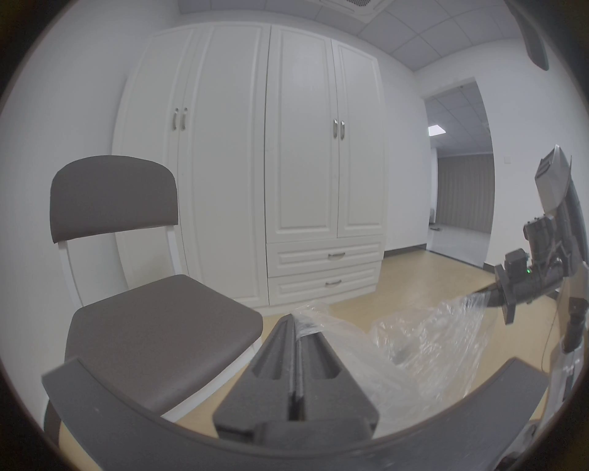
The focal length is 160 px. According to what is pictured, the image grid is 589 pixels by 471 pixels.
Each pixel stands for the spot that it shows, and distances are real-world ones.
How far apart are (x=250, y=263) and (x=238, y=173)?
43.2 centimetres

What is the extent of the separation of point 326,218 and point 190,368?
80.5 cm

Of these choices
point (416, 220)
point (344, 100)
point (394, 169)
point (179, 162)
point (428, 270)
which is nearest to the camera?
point (179, 162)

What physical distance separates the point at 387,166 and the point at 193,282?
1178 mm

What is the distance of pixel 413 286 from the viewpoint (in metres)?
1.10

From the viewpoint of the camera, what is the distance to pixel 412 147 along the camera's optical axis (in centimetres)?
158.1

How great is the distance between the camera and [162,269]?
0.64 meters

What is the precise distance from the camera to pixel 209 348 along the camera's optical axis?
0.19m

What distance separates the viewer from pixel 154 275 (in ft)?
2.08

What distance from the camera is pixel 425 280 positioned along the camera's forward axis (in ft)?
3.83

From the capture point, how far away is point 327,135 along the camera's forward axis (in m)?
0.74

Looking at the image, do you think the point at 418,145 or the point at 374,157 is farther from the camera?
the point at 418,145

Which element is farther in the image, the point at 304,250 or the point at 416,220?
the point at 416,220

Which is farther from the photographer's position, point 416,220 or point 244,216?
point 416,220

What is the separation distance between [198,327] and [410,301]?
48.87 inches

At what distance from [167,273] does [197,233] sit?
27.1 cm

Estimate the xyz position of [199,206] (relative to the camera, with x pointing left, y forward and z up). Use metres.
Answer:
(0.423, 0.645, 0.132)

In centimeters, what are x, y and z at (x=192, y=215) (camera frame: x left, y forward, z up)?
(45.8, 64.3, 9.5)

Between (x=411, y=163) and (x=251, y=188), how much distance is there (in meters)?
2.06

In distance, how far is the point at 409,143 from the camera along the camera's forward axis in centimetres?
155.4

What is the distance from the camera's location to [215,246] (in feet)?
2.31

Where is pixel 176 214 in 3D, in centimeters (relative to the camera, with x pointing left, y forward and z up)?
(36.9, 43.0, 6.8)

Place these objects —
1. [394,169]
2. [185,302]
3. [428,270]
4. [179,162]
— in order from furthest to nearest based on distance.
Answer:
1. [394,169]
2. [428,270]
3. [179,162]
4. [185,302]
